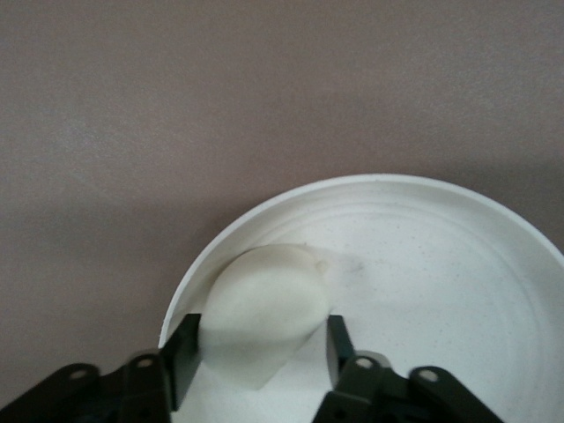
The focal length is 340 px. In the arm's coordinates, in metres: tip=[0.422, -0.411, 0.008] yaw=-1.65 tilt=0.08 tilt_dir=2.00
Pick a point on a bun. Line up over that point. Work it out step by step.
Bun: at (263, 314)
Going straight down, the gripper lands at: (263, 344)
Gap right in the image ~ 0.004 m
Gap up in the image ~ 0.024 m
Image right, in the arm's axes = (cos(yaw), sin(yaw)) = (cos(-1.65), sin(-1.65)) = (-0.079, -0.997)
Image up, in the arm's axes = (-sin(yaw), cos(yaw)) = (0.997, -0.079)
Move = gap right * image right + gap up * image up = 0.004 * (-0.079, -0.997) + 0.024 * (0.997, -0.079) = (0.024, -0.006) m
Target = tip + move = (0.422, -0.411) + (0.024, -0.006) = (0.446, -0.417) m
Length of the move = sqrt(0.024**2 + (-0.006)**2) = 0.025 m
Lined up before the move (within 0.02 m)? 0.025 >= 0.02, so no
